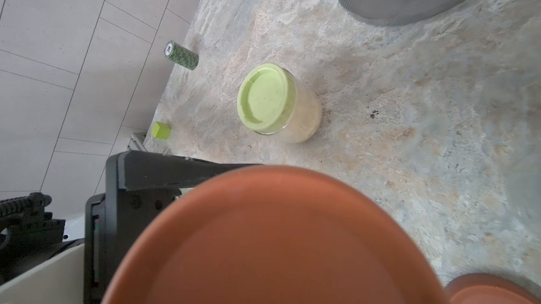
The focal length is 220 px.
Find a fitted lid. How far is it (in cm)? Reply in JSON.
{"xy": [265, 99], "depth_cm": 27.3}
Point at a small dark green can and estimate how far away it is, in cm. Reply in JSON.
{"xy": [176, 53], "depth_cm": 50.3}
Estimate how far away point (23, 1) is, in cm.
43.4
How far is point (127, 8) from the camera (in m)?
0.544
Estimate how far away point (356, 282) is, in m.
0.070
